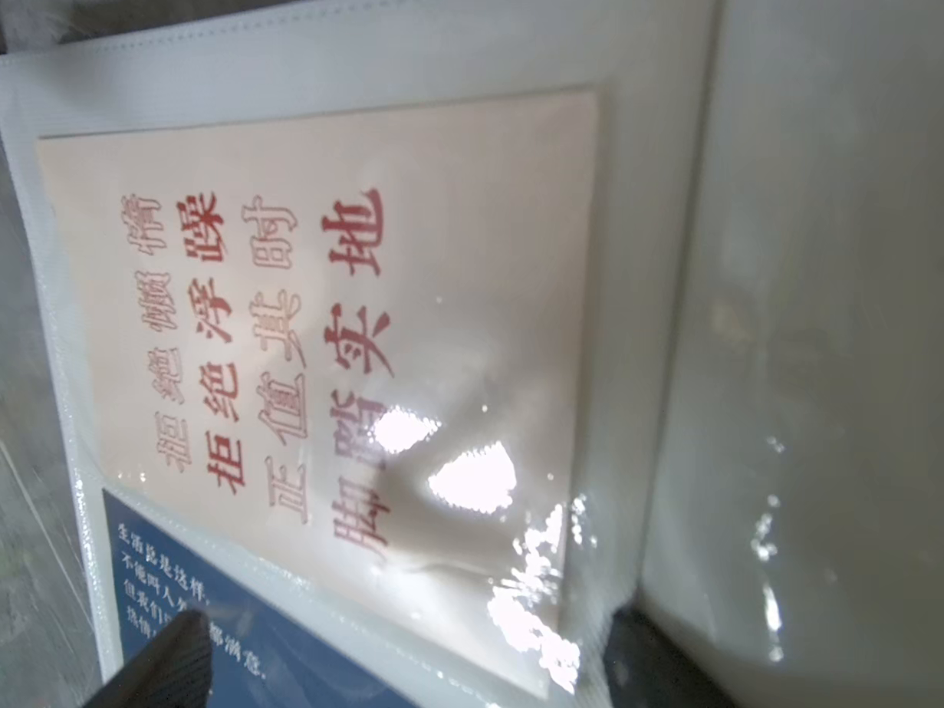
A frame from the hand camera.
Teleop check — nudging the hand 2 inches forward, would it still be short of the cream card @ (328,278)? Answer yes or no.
No.
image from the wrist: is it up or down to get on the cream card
Up.
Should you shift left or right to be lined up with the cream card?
Left.
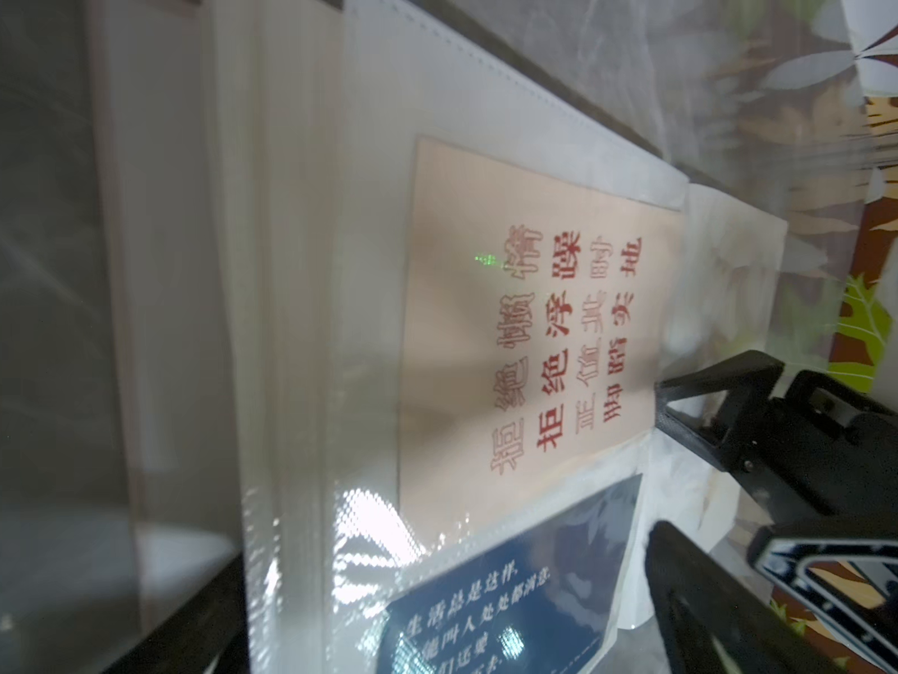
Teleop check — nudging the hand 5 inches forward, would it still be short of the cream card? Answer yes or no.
No.
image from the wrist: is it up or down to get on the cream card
Up.
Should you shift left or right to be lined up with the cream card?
Right.
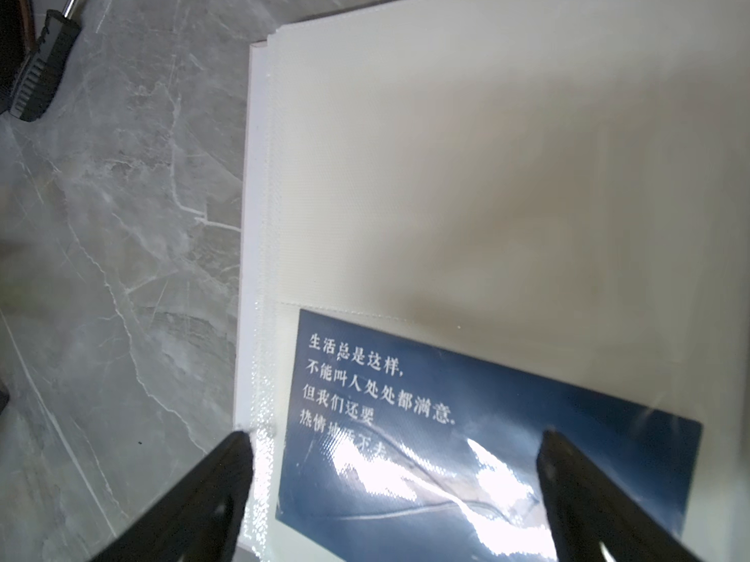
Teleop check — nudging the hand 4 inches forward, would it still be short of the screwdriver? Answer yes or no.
Yes.
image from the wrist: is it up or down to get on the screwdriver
Up.
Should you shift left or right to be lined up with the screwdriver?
Left.
